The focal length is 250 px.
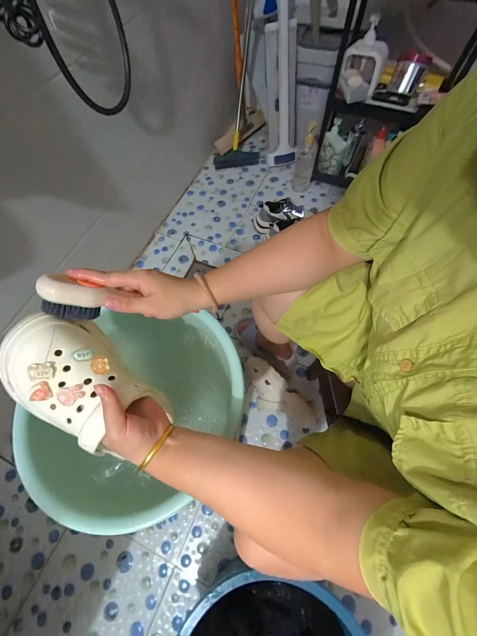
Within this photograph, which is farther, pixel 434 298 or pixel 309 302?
pixel 309 302

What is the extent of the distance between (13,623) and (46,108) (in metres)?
1.19

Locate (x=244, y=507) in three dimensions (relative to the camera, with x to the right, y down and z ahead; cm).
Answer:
(0.5, 17.7, 23.8)

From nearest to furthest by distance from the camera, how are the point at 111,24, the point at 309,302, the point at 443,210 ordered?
the point at 443,210, the point at 309,302, the point at 111,24

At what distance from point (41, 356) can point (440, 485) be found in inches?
14.07

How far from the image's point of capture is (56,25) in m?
0.50

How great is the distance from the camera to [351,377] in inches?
16.50

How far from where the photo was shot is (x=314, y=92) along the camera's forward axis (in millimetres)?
1005

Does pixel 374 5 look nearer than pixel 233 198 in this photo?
Yes

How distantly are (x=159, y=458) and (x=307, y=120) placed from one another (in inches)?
52.19

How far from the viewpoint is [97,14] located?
1.982 ft

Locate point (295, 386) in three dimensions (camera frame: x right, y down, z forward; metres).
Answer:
(0.175, 0.211, 0.784)

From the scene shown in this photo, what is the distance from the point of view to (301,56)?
958 millimetres

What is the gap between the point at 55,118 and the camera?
0.61m

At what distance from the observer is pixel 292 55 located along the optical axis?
0.91m

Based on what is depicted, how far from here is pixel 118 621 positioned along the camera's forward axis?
58.9 centimetres

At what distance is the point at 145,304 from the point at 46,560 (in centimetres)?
78.3

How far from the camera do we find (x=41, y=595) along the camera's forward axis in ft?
1.99

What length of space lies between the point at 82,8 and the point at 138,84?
0.23m

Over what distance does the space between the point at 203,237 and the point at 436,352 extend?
0.93m

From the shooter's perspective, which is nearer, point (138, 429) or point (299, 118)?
point (138, 429)

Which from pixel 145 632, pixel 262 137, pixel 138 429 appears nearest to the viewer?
pixel 138 429

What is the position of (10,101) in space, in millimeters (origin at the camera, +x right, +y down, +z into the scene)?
(-497, -473, 556)
